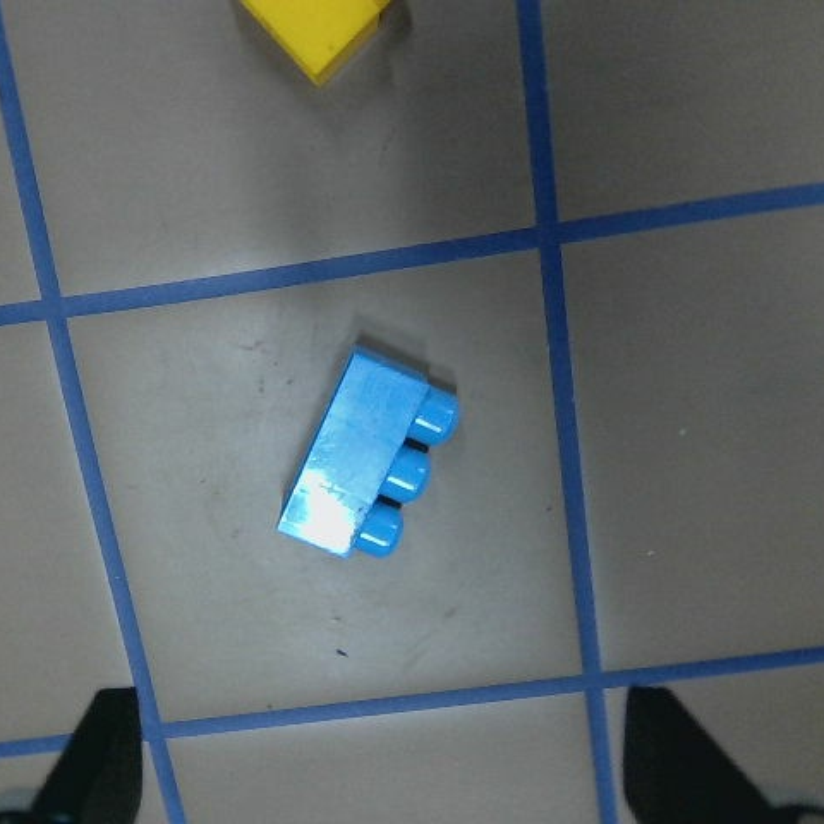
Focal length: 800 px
How big a vertical shift, in the gripper's frame, aims the gripper at the blue block near x=383, y=404 (inches)? up 1.5 inches
How far does the yellow block near x=318, y=33 sit from the gripper fingertips (inches)? about 10.7 inches
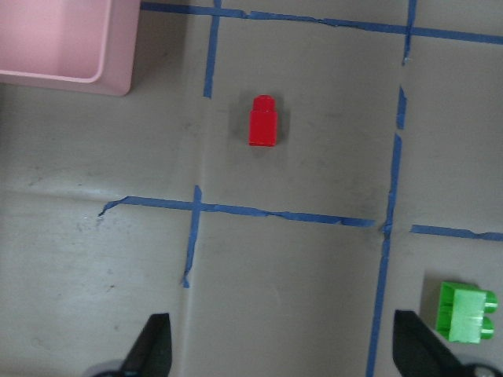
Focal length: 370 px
How big a vertical shift, in the gripper's frame, aims the gripper at the red block (inches)? up 4.4 inches
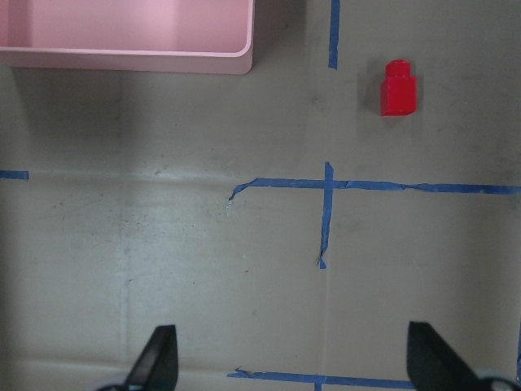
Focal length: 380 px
How big a vertical shift, in the gripper's frame, aims the gripper at the red block (inches)? up 5.7 inches
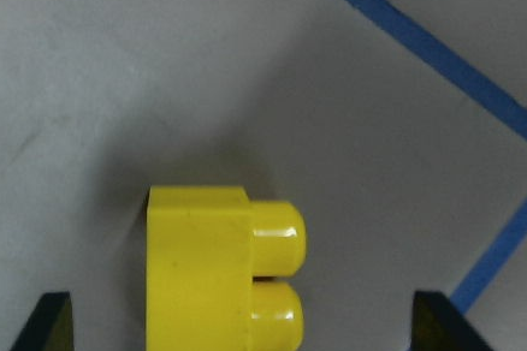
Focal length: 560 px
How big a vertical shift, in the gripper's frame, aims the gripper at the yellow block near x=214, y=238 (inches)? up 0.3 inches
